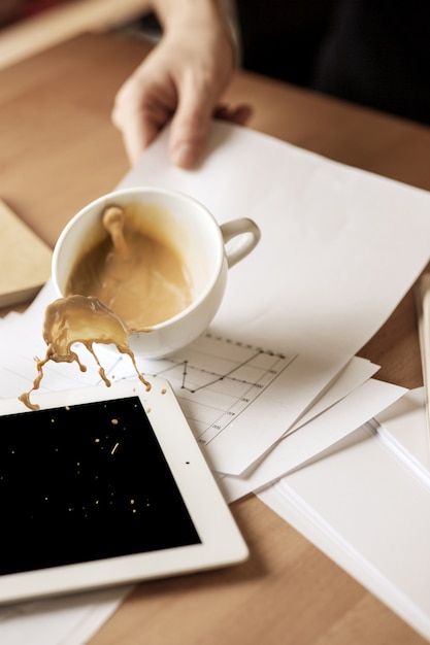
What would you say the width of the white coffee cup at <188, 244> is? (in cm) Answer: roughly 9.2 cm
